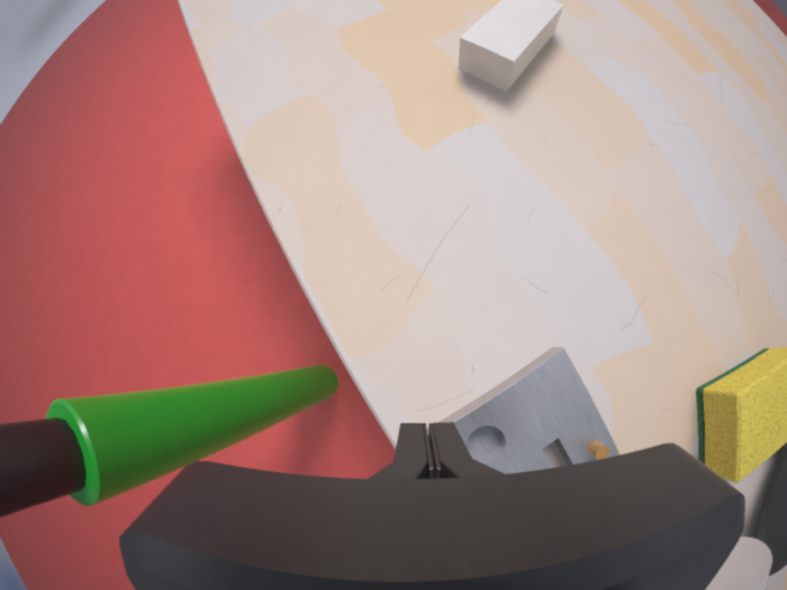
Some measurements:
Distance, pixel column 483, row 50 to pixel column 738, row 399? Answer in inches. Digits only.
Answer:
9.4
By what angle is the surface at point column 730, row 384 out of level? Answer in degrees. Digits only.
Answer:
90
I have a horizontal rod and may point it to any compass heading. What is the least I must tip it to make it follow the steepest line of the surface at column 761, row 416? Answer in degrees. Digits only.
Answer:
0
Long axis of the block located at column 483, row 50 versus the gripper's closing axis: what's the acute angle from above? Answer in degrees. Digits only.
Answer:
54
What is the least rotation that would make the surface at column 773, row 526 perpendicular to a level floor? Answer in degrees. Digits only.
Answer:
90
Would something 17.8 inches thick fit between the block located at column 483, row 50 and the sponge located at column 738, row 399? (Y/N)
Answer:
N
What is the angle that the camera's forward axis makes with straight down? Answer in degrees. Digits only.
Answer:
10
